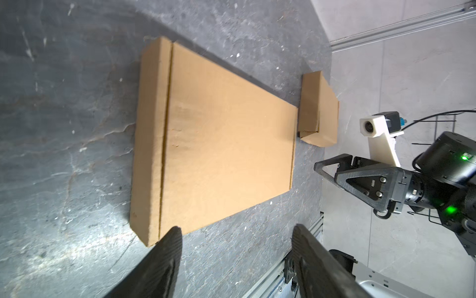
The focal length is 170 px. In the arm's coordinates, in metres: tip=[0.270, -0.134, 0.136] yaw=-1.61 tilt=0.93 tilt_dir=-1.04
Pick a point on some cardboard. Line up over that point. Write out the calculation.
Cardboard: at (223, 157)
Going straight down, the gripper lands at: (168, 202)
Error right in the picture ~ 0.065 m
Error up in the picture ~ 0.031 m
Picture right, in the arm's axes = (cos(yaw), sin(yaw)) = (cos(-1.61), sin(-1.61)) = (-0.039, -0.999)
Picture up, in the arm's axes = (-sin(yaw), cos(yaw)) = (0.999, -0.039)
Move = error right * picture right + error up * picture up = 0.065 * (-0.039, -0.999) + 0.031 * (0.999, -0.039) = (0.028, -0.066) m
Goal = tip + move = (0.270, -0.134) + (0.028, -0.066) = (0.298, -0.200) m
Distance to move = sqrt(0.028**2 + (-0.066)**2) = 0.072 m
Lined up already (within 0.02 m)? 0.072 >= 0.02, so no
